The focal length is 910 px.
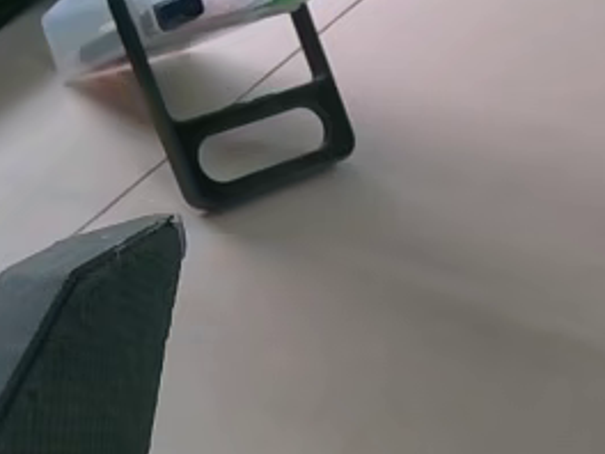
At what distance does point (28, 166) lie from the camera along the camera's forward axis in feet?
1.236

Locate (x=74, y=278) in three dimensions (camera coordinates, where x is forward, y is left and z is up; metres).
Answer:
(0.077, 0.019, -0.004)

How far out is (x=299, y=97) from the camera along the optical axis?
1.224 feet

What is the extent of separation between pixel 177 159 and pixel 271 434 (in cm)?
12.8

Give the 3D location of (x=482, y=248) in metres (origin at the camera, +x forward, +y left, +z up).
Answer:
(0.334, -0.067, -0.008)

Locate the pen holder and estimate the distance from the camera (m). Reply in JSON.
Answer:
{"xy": [218, 30], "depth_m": 0.353}

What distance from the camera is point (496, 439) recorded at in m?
0.258

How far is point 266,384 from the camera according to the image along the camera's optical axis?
0.276 metres

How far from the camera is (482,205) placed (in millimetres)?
359

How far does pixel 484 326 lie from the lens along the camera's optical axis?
0.978 ft

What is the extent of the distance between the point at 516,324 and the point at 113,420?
23.5 cm

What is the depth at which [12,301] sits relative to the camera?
76 mm

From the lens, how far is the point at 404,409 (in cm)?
26.8
